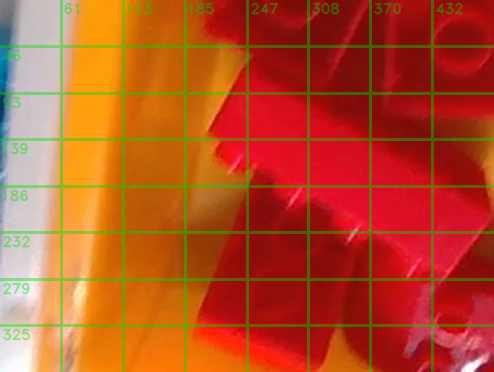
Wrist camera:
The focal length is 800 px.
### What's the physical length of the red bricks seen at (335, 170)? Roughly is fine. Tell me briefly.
0.06 metres, roughly.

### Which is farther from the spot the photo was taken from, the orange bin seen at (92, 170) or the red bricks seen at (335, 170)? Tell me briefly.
Looks like the red bricks.

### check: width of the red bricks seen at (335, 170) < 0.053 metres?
yes

